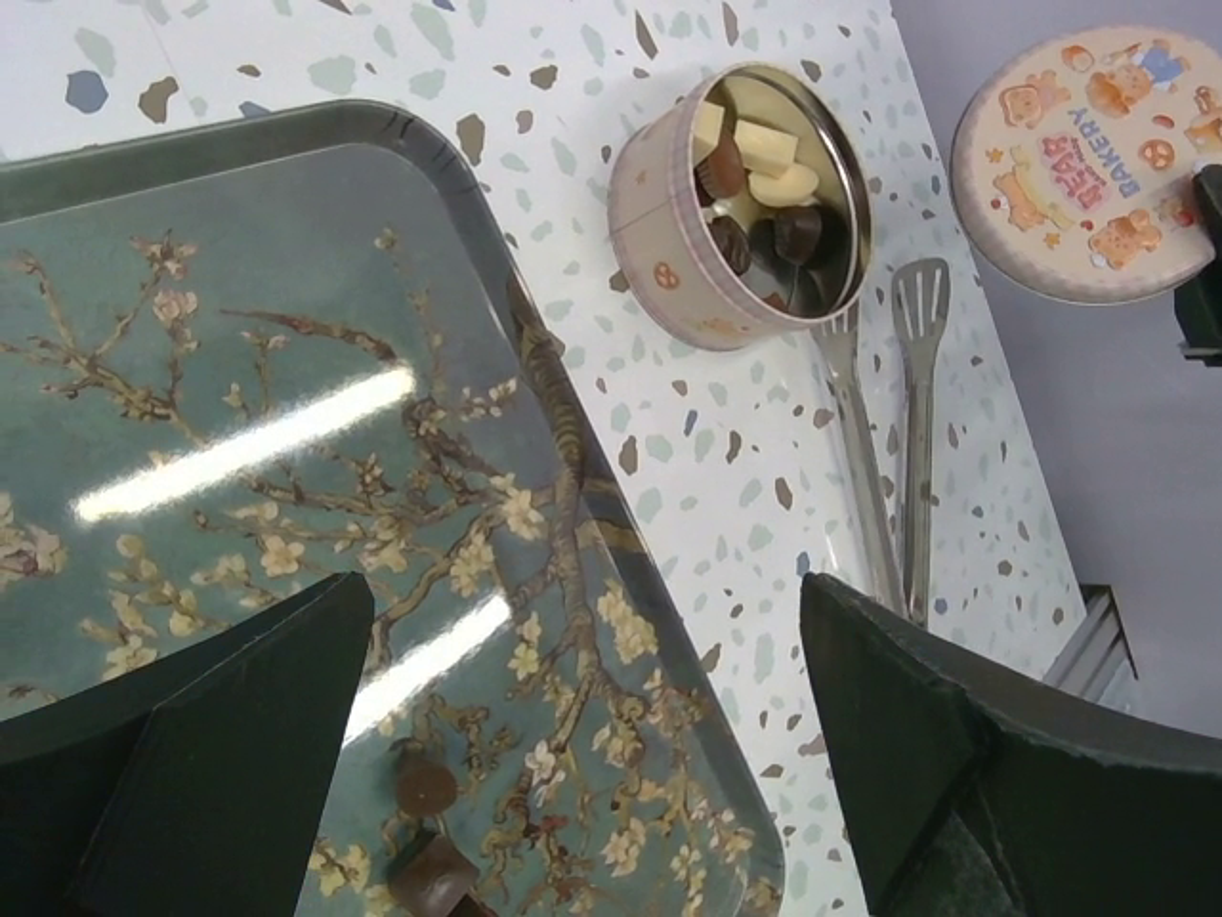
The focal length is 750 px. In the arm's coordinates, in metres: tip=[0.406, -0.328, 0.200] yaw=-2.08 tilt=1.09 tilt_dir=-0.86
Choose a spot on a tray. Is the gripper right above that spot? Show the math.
Tray: at (281, 373)
Where the gripper would land: (353, 578)
Gap right in the image ≈ -0.032 m
Gap up in the image ≈ 0.078 m
Image right, in the arm's axes = (cos(yaw), sin(yaw)) = (cos(-2.08), sin(-2.08)) = (-0.487, -0.873)
Image up, in the arm's axes = (-sin(yaw), cos(yaw)) = (0.873, -0.487)
Move = gap right × image right + gap up × image up = -0.032 × (-0.487, -0.873) + 0.078 × (0.873, -0.487) = (0.084, -0.010) m
New position = tip + move = (0.406, -0.328) + (0.084, -0.010) = (0.490, -0.338) m
Distance to move = √(0.084² + (-0.010)²) = 0.085 m
Lined up (within 0.02 m)? 0.085 ≥ 0.02, so no
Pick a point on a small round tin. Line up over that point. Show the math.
Small round tin: at (669, 256)
Where the gripper would land: (353, 578)
Gap right in the image ≈ 0.133 m
Gap up in the image ≈ 0.154 m
Image right, in the arm's axes = (cos(yaw), sin(yaw)) = (cos(-2.08), sin(-2.08)) = (-0.487, -0.873)
Image up, in the arm's axes = (-sin(yaw), cos(yaw)) = (0.873, -0.487)
Move = gap right × image right + gap up × image up = 0.133 × (-0.487, -0.873) + 0.154 × (0.873, -0.487) = (0.070, -0.191) m
New position = tip + move = (0.406, -0.328) + (0.070, -0.191) = (0.476, -0.519) m
Distance to move = √(0.070² + (-0.191)²) = 0.203 m
Already lined up (within 0.02 m)? 0.203 ≥ 0.02, so no
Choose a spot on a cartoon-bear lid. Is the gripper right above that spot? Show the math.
Cartoon-bear lid: at (1079, 148)
Where the gripper would land: (353, 578)
Gap right in the image ≈ 0.277 m
Gap up in the image ≈ 0.198 m
Image right, in the arm's axes = (cos(yaw), sin(yaw)) = (cos(-2.08), sin(-2.08)) = (-0.487, -0.873)
Image up, in the arm's axes = (-sin(yaw), cos(yaw)) = (0.873, -0.487)
Move = gap right × image right + gap up × image up = 0.277 × (-0.487, -0.873) + 0.198 × (0.873, -0.487) = (0.038, -0.338) m
New position = tip + move = (0.406, -0.328) + (0.038, -0.338) = (0.444, -0.666) m
Distance to move = √(0.038² + (-0.338)²) = 0.340 m
Lined up (within 0.02 m)? 0.340 ≥ 0.02, so no
